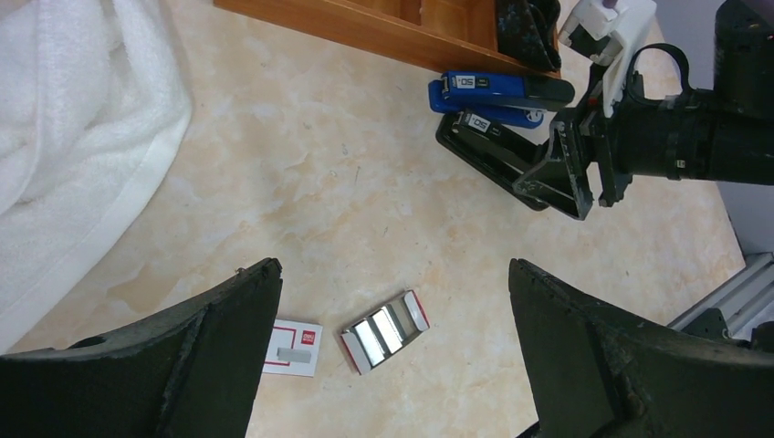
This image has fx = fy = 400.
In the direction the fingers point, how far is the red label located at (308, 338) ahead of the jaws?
4.3 centimetres ahead.
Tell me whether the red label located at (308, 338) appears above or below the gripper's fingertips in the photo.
In the photo, the red label located at (308, 338) is below the gripper's fingertips.
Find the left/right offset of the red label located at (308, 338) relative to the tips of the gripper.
6.5 centimetres left, roughly.
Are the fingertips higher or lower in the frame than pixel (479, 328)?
The fingertips are higher in the frame.
